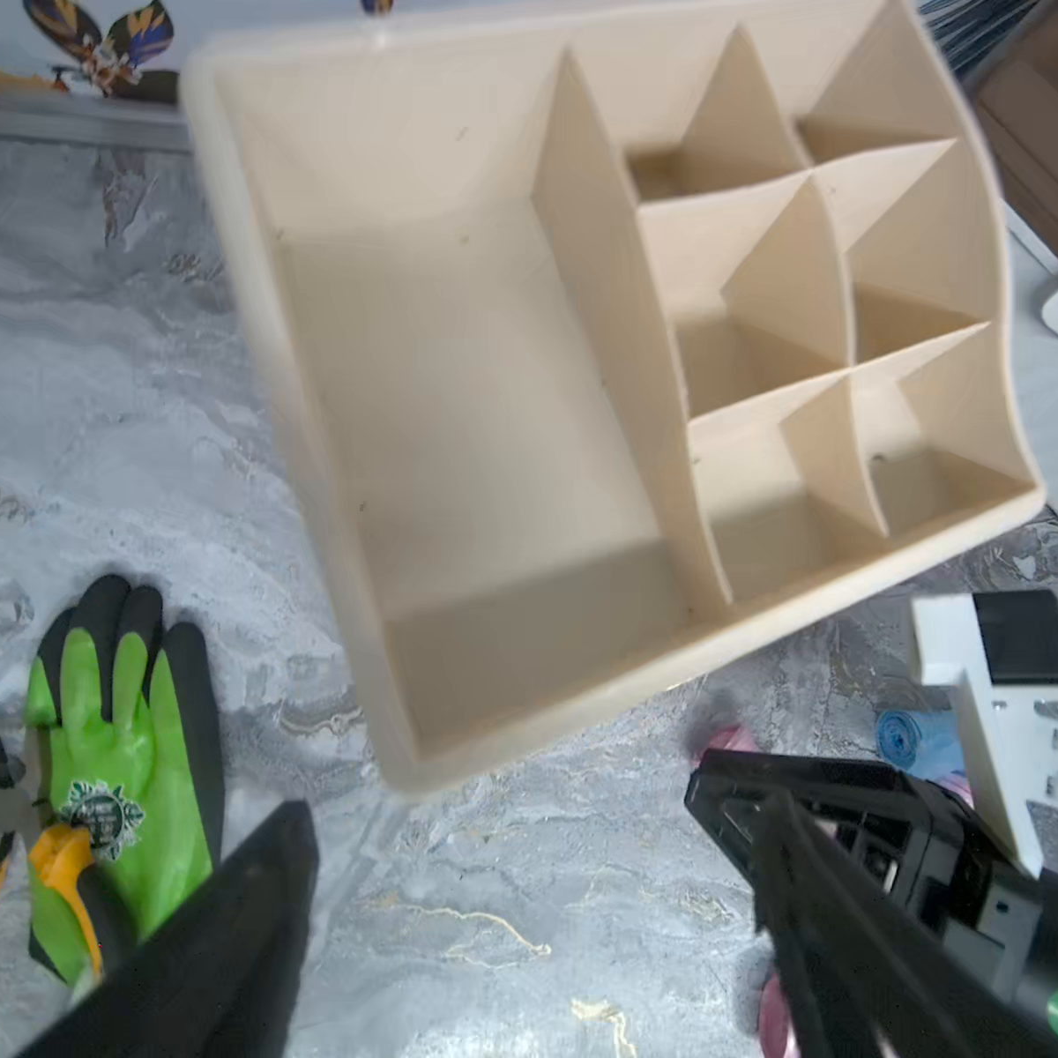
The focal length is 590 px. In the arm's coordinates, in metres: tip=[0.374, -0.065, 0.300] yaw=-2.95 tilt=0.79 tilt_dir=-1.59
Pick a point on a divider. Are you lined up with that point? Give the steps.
Divider: pixel (585, 204)
Spot straight below the gripper: (446, 730)
Gap right in the image ≈ 0.019 m
Gap up in the image ≈ 0.144 m
Image right, in the arm's axes = (cos(yaw), sin(yaw)) = (cos(-2.95), sin(-2.95)) = (-0.982, -0.190)
Image up, in the arm's axes = (-sin(yaw), cos(yaw)) = (0.190, -0.982)
Move = gap right × image right + gap up × image up = 0.019 × (-0.982, -0.190) + 0.144 × (0.190, -0.982) = (0.009, -0.145) m
Target = tip + move = (0.374, -0.065) + (0.009, -0.145) = (0.383, -0.210) m
Length of the move = √(0.009² + (-0.145)²) = 0.145 m
Lined up (within 0.02 m)? 0.145 ≥ 0.02, so no
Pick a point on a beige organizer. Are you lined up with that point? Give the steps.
Beige organizer: pixel (615, 255)
Spot straight below the gripper: (446, 730)
Gap right in the image ≈ 0.026 m
Gap up in the image ≈ 0.127 m
Image right, in the arm's axes = (cos(yaw), sin(yaw)) = (cos(-2.95), sin(-2.95)) = (-0.982, -0.190)
Image up, in the arm's axes = (-sin(yaw), cos(yaw)) = (0.190, -0.982)
Move = gap right × image right + gap up × image up = 0.026 × (-0.982, -0.190) + 0.127 × (0.190, -0.982) = (-0.001, -0.130) m
Target = tip + move = (0.374, -0.065) + (-0.001, -0.130) = (0.373, -0.195) m
Length of the move = √((-0.001)² + (-0.130)²) = 0.130 m
Lined up (within 0.02 m)? 0.130 ≥ 0.02, so no
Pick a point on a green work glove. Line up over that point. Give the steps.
Green work glove: pixel (122, 711)
Spot straight below the gripper: (446, 730)
Gap right in the image ≈ -0.176 m
Gap up in the image ≈ 0.013 m
Image right, in the arm's axes = (cos(yaw), sin(yaw)) = (cos(-2.95), sin(-2.95)) = (-0.982, -0.190)
Image up, in the arm's axes = (-sin(yaw), cos(yaw)) = (0.190, -0.982)
Move = gap right × image right + gap up × image up = -0.176 × (-0.982, -0.190) + 0.013 × (0.190, -0.982) = (0.175, 0.021) m
Target = tip + move = (0.374, -0.065) + (0.175, 0.021) = (0.549, -0.044) m
Length of the move = √(0.175² + 0.021²) = 0.176 m
Already lined up (within 0.02 m)? 0.176 ≥ 0.02, so no
